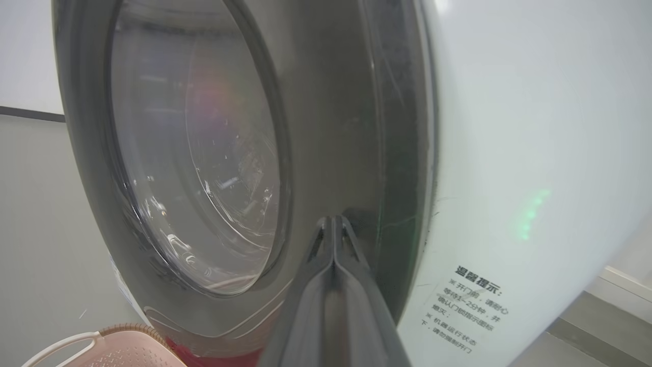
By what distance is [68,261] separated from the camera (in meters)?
0.669

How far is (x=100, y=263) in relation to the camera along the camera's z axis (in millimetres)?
683

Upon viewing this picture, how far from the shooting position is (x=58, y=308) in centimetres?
56.3

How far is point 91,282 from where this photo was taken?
63.3 cm

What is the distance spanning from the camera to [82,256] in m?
0.692

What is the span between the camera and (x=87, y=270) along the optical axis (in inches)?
26.10
